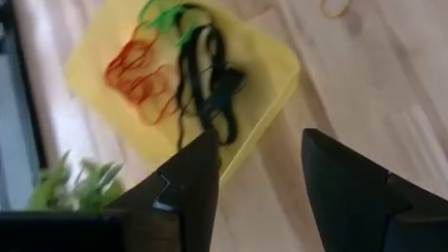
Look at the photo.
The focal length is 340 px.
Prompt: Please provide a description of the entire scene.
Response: A yellow, tray-like object holding red, black and green bands or cords rests on a pale wooden surface. Two dark gripper fingers extend into the lower part of the view, with green leaves visible at the lower left. A dark-edged grey object lies along the left side, and part of a thin yellowish loop appears near the top right.

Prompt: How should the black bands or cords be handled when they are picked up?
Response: They should be grasped gently and lifted slowly so that they do not tangle with the neighbouring strands.

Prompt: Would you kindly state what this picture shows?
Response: The picture shows a gripper above a pale wooden surface on which a yellow, tray-like object holds a collection of coloured bands or cords.

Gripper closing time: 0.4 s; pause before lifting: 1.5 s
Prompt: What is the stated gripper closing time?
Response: The stated gripper closing time is 0.4 s.

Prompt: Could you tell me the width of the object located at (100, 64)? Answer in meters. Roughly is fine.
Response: 0.22 m

